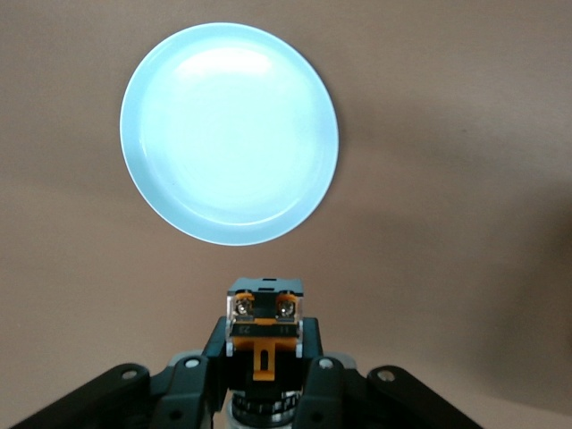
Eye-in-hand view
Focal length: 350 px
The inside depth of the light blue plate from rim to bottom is 1.3 centimeters.
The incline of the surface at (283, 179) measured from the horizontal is 4°.
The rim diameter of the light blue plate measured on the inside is 17.4 centimeters.
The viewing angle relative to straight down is 21°.
